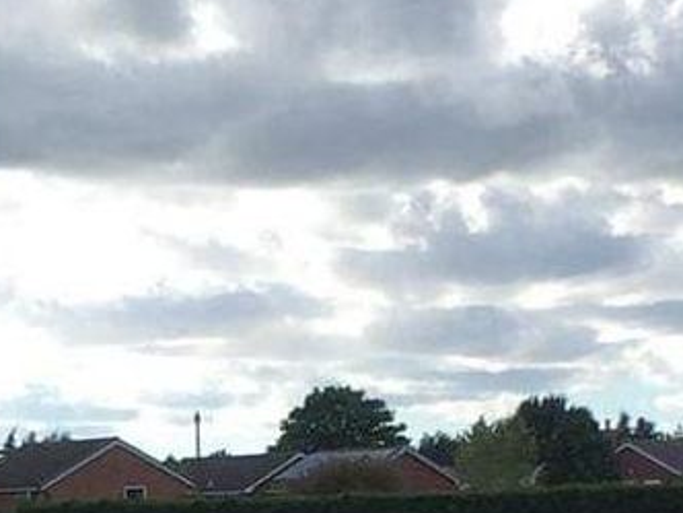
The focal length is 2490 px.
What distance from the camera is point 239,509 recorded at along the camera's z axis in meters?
75.1

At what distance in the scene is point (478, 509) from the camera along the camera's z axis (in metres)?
71.1

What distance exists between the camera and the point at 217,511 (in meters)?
75.3

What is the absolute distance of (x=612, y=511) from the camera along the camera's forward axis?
6875cm
